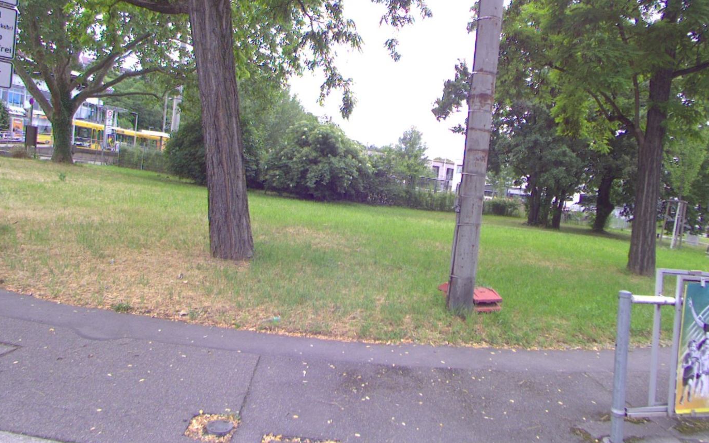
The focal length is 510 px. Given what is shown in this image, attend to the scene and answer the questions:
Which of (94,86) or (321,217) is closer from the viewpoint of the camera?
(321,217)

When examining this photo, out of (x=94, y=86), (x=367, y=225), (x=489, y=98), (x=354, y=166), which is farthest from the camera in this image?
(x=94, y=86)

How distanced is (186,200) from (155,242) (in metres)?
7.80

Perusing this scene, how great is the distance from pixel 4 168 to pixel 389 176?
1803 centimetres

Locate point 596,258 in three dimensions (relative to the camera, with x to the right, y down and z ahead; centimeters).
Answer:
(626, 91, 1324)

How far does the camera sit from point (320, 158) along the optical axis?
23848mm

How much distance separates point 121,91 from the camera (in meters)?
25.4

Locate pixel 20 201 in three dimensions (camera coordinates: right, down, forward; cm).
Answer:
(-699, -39, 1067)

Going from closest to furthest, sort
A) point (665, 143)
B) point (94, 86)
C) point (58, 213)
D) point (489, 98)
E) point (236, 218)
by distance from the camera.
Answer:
1. point (489, 98)
2. point (236, 218)
3. point (58, 213)
4. point (665, 143)
5. point (94, 86)

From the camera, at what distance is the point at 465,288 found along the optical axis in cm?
560

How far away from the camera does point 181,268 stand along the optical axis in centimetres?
647

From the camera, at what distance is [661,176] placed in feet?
35.5

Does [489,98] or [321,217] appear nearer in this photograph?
[489,98]

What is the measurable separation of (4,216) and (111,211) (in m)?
1.96

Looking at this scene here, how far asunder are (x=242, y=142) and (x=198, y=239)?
2230 millimetres

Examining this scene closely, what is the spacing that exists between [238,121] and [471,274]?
368cm

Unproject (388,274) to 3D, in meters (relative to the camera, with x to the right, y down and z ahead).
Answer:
(0.53, 0.79, 7.96)

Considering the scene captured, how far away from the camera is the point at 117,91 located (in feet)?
83.1

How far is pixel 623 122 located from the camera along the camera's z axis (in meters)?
11.5

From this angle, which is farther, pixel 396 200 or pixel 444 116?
pixel 396 200

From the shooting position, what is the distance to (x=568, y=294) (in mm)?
7467

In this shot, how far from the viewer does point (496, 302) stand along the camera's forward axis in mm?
5836

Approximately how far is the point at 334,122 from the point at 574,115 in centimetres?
1316
